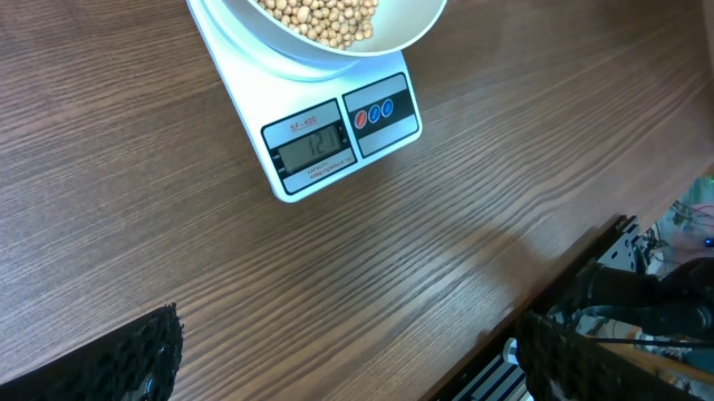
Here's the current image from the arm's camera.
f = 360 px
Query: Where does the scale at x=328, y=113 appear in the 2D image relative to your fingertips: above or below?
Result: above
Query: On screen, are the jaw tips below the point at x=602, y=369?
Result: no
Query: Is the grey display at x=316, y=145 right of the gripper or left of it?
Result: left
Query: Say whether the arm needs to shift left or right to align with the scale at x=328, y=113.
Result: left
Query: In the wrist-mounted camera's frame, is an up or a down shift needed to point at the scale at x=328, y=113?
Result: up
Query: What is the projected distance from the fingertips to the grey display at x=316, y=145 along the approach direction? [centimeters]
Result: approx. 20.1 cm
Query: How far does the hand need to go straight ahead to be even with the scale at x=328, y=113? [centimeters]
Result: approx. 21.3 cm
